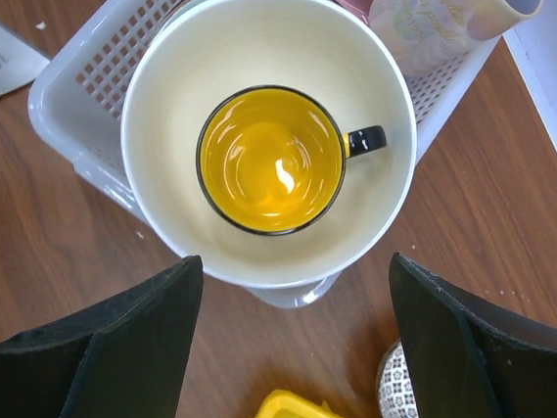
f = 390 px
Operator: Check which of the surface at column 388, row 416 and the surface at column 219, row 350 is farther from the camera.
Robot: surface at column 219, row 350
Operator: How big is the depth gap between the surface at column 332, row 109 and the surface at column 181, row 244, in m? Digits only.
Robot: 0.048
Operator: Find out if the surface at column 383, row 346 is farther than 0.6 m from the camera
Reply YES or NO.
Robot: NO
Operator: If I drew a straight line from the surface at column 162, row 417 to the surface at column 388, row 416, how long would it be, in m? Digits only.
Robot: 0.277
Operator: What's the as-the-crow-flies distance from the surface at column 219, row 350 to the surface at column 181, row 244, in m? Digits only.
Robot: 0.175
